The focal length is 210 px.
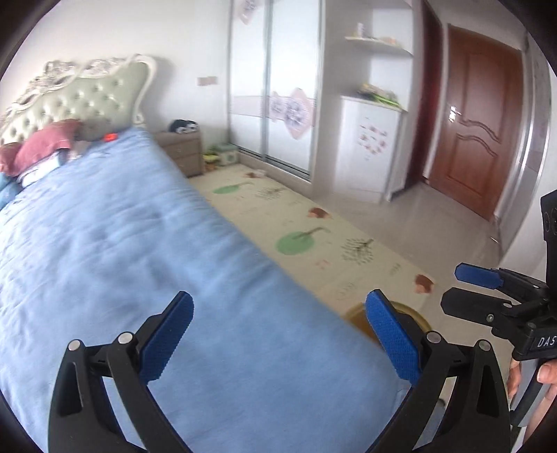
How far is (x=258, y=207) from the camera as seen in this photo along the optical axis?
4.383 feet

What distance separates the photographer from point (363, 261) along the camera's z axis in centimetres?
98.3

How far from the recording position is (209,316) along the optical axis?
171 millimetres

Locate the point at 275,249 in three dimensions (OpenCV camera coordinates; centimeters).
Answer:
(-2.0, 7.7, 102.6)

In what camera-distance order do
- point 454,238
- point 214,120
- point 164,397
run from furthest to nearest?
point 214,120 > point 454,238 > point 164,397

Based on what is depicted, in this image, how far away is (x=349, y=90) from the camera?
115.7 centimetres

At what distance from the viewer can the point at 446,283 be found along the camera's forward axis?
86.3 centimetres

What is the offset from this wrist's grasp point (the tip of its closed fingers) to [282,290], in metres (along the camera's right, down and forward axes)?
(0.003, 0.020, 0.073)

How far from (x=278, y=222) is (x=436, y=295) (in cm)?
94.1

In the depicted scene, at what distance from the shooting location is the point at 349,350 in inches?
5.82

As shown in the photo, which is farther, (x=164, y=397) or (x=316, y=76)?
(x=316, y=76)

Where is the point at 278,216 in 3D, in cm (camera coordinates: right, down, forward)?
(-0.8, -9.7, 126.3)

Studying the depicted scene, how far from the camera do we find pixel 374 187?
141.4cm

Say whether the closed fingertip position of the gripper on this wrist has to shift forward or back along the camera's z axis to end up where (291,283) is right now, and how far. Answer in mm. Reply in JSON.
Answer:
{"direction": "forward", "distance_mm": 84}

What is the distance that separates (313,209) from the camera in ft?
4.439

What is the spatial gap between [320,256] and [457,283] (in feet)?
2.677

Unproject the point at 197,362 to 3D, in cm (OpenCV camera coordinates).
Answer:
(-6.3, 9.8, 13.3)

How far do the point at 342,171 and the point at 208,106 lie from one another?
4.798 feet

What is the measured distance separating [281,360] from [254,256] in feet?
0.427

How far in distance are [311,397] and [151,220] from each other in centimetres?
32.2

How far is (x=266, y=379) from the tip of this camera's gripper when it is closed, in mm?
71

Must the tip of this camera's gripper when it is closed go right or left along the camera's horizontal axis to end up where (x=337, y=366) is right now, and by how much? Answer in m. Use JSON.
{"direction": "right", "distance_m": 0.044}

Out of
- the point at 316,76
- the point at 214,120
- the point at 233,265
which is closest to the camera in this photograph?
the point at 233,265

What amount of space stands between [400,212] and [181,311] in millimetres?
1653

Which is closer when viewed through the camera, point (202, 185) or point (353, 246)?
point (353, 246)

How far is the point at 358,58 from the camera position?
1.040m

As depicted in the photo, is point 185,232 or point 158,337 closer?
point 158,337
